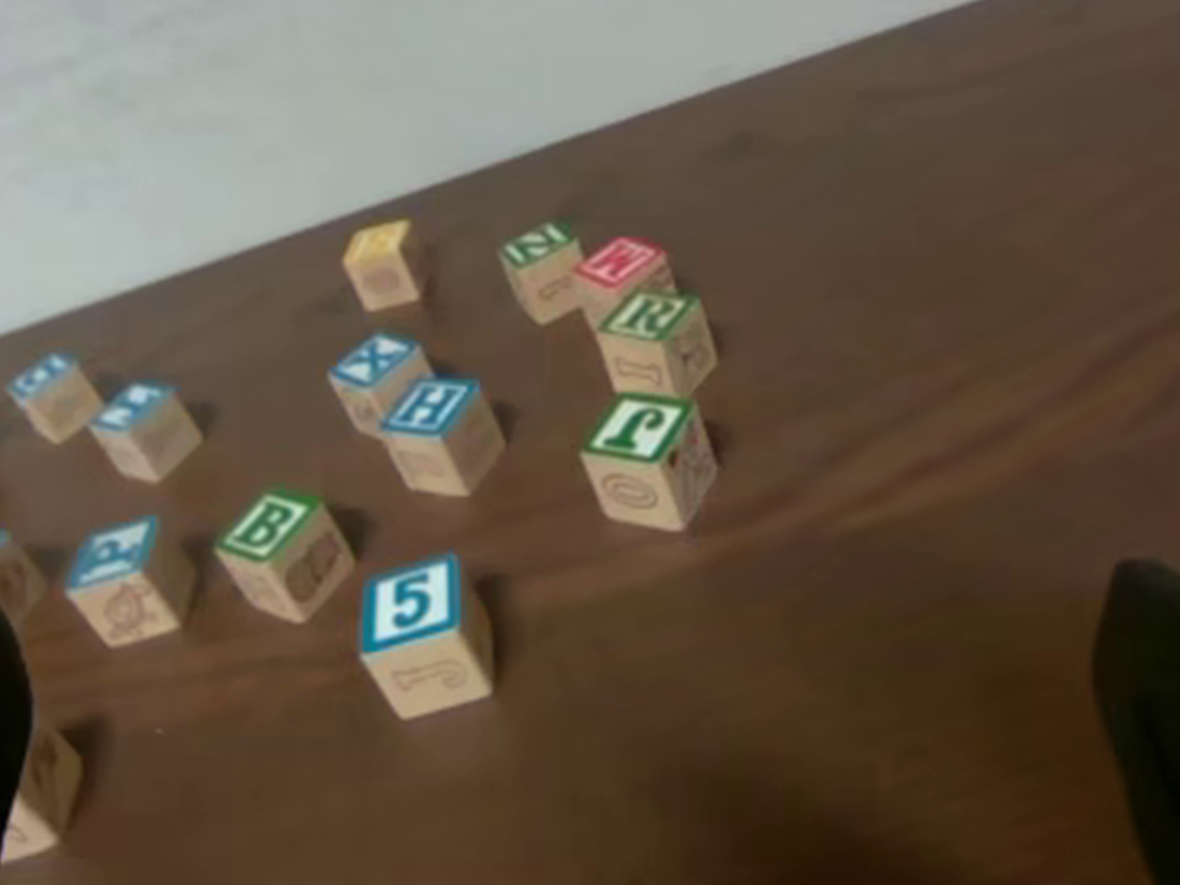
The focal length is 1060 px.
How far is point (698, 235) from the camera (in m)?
0.483
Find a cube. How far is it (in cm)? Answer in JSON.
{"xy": [649, 458], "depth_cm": 32.2}
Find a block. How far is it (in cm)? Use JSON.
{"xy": [426, 640], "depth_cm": 29.2}
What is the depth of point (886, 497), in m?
0.319
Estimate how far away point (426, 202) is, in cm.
61.4
